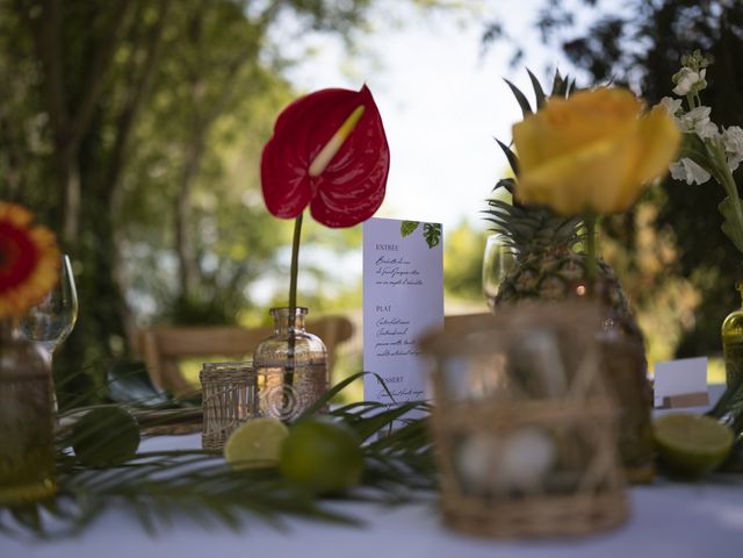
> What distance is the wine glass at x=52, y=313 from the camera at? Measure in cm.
roughly 120.6 cm
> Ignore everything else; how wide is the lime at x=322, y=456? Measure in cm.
roughly 5.0 cm
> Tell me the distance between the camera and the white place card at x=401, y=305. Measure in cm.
roughly 121.0 cm
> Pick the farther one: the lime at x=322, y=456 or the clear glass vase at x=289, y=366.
the clear glass vase
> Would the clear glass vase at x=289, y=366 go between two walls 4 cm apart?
no
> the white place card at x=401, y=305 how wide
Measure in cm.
roughly 7.8 cm
